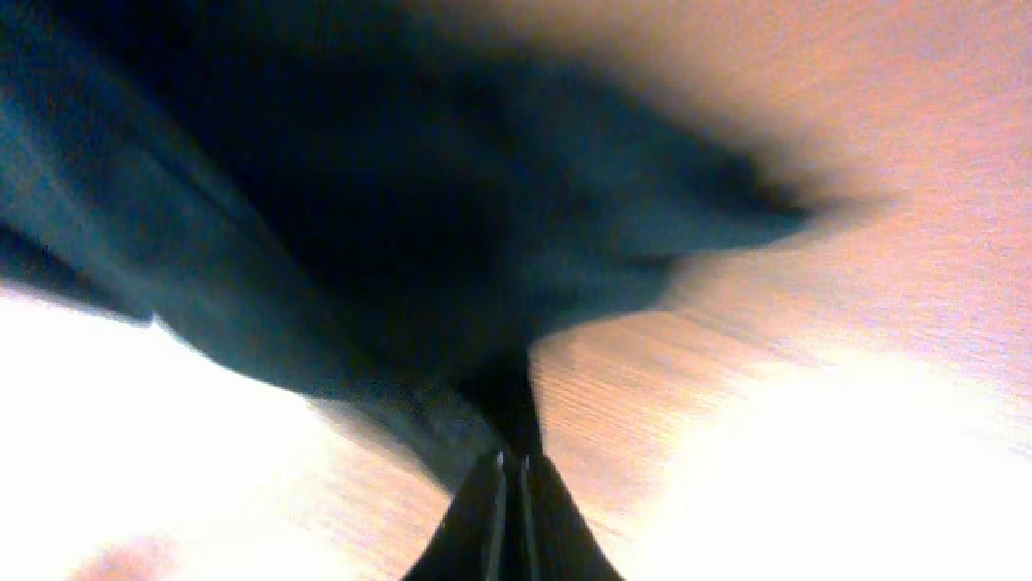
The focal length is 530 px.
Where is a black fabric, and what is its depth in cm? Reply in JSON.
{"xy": [374, 202], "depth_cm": 18.9}
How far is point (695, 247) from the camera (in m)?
0.17
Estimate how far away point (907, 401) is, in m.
0.16
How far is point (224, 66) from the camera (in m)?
0.19
